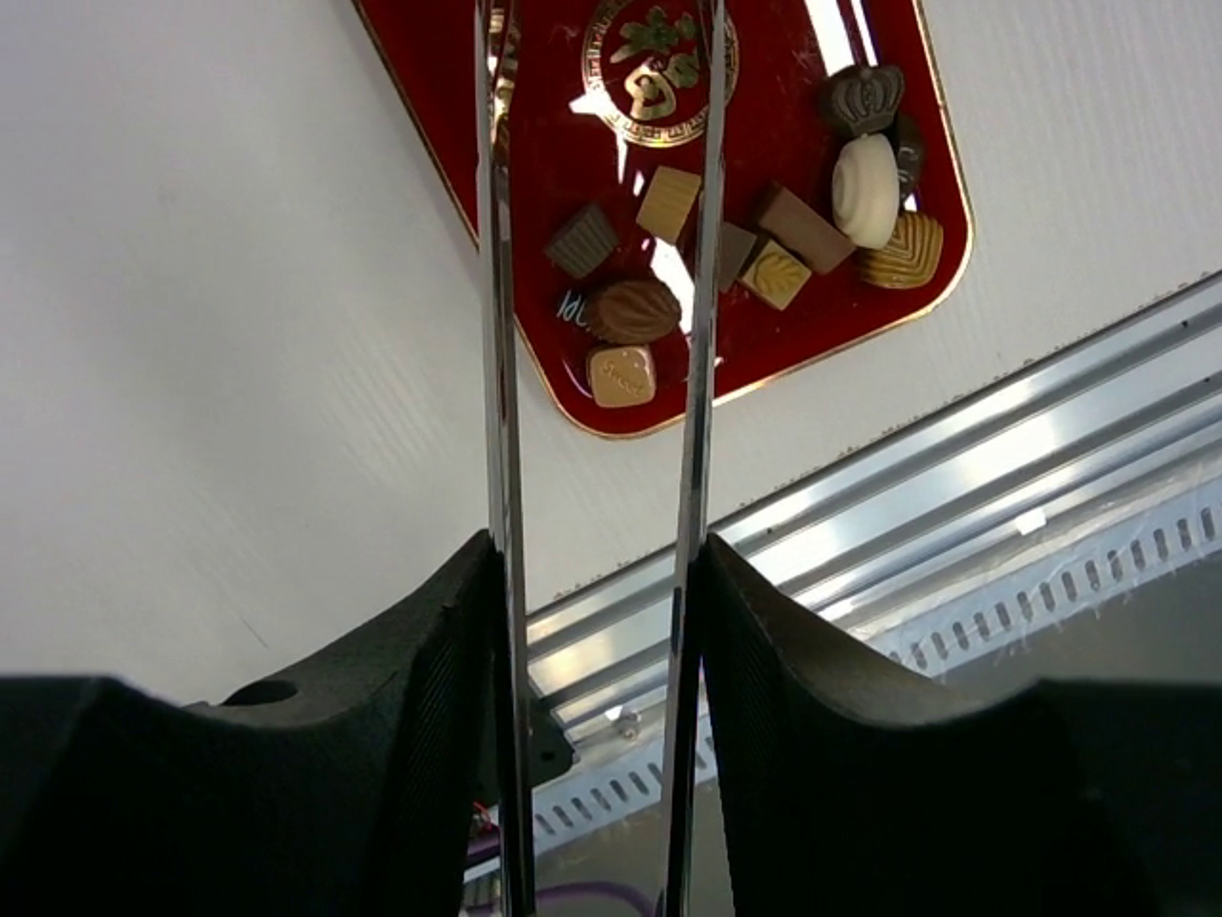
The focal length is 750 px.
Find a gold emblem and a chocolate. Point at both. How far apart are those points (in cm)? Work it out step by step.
Gold emblem: at (642, 67), depth ≈ 25.9 cm
Chocolate: at (787, 218), depth ≈ 26.2 cm
Offset in the image plane ≈ 7.3 cm
Depth offset = 26.2 − 25.9 = 0.3 cm
Straight-line distance = √(offset in the image plane² + depth offset²) = √(7.3² + 0.3²) = 7.3 cm
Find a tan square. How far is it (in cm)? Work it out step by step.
Location: (774, 276)
Opposite edges: (760, 297), (792, 254)
Size in the image = √((792 − 760)² + (297 − 254)²) = 54 px
True size ≈ 1.9 cm
Depth = focal length × true size ÷ size in the image = 750 × 1.9 ÷ 54 = 26.4 cm
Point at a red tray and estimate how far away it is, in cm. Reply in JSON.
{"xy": [569, 161], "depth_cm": 26.9}
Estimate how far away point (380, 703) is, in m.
0.069
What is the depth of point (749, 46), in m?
0.257
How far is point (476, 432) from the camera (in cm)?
30.9
